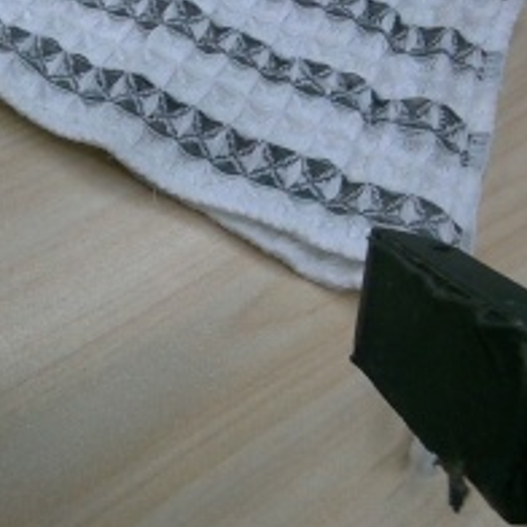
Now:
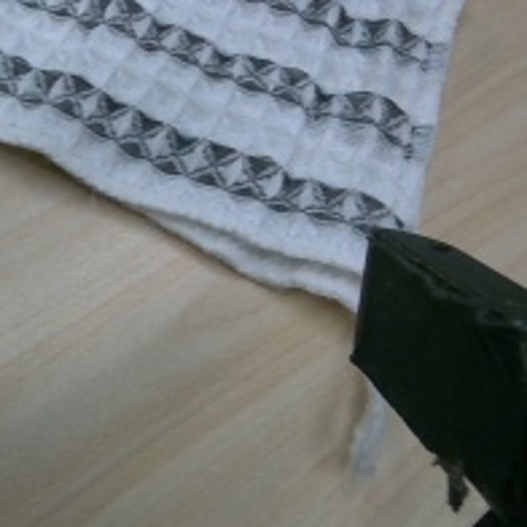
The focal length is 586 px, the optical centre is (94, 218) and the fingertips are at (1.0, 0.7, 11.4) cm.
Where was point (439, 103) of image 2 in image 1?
[495, 111]
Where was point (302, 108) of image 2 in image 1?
[359, 113]
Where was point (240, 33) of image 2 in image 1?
[297, 37]
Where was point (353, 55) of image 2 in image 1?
[408, 62]
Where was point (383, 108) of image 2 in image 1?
[440, 115]
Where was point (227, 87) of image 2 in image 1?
[285, 90]
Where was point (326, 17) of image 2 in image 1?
[382, 23]
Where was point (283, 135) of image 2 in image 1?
[341, 139]
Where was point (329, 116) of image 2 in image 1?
[385, 122]
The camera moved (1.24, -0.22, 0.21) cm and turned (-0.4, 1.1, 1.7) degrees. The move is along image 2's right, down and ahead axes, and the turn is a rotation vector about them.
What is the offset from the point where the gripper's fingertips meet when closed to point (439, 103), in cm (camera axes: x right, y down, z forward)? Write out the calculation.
Match in image 1: (495, 111)
Lens distortion: small
Without the rotation = (495, 111) rotated by (0.4, -1.1, -1.7) degrees = (476, 97)
Shift in x = 476 − 439 = 37 px
Pixels from centre = 476 − 94 = 382 px
Depth = (focal length × move right − pixels from centre × move ahead) ÷ shift = (586 × 1.24 − 382 × 0.21) ÷ 37 = (726.64 − 80.22) ÷ 37 = 646.42 ÷ 37 = 17.5 cm
Right of the camera = (x − centre x) × depth ÷ focal length = (439 − 94) × 17.5 ÷ 586 = 10.3 cm
Down from the camera = (y − centre y) × depth ÷ focal length = (103 − 218) × 17.5 ÷ 586 = -3.4 cm
Offset = (right, down, depth) − fingertips = (10.3, -3.4, 17.5) − (1.0, 0.7, 11.4) = (9.3, -4.1, 6.1) cm
Is that point where the fingertips would close? no
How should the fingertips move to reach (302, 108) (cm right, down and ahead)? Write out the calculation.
Match in image 1: (359, 113)
Lens distortion: small
Without the rotation = (359, 113) rotated by (0.4, -1.1, -1.7) degrees = (343, 102)
Shift in x = 343 − 302 = 41 px
Pixels from centre = 343 − 94 = 249 px
Depth = (focal length × move right − pixels from centre × move ahead) ÷ shift = (586 × 1.24 − 249 × 0.21) ÷ 41 = (726.64 − 52.29) ÷ 41 = 674.35 ÷ 41 = 16.4 cm
Right of the camera = (x − centre x) × depth ÷ focal length = (302 − 94) × 16.4 ÷ 586 = 5.8 cm
Down from the camera = (y − centre y) × depth ÷ focal length = (108 − 218) × 16.4 ÷ 586 = -3.1 cm
Offset = (right, down, depth) − fingertips = (5.8, -3.1, 16.4) − (1.0, 0.7, 11.4) = (4.8, -3.8, 5.0) cm
Is that point where the fingertips would close? no
